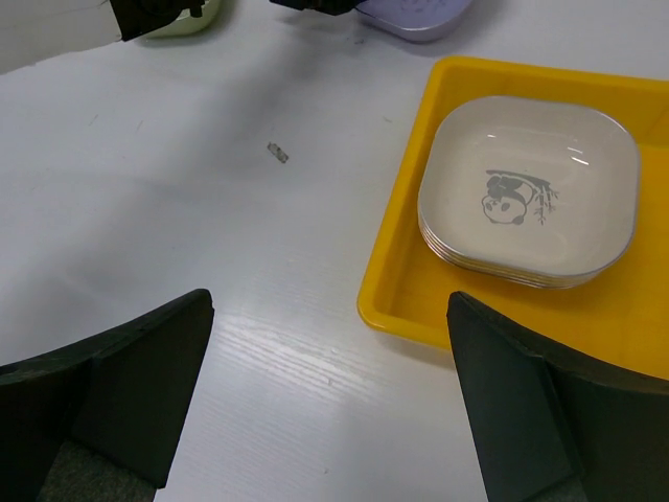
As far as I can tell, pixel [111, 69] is 0.504 metres from the camera.
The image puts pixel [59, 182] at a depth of 0.442 metres.
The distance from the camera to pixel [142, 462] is 0.100 metres.
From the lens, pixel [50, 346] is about 0.365 metres away.
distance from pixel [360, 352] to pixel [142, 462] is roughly 0.233 metres
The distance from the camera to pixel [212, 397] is 0.325 metres.
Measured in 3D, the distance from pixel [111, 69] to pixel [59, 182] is 0.164 metres.
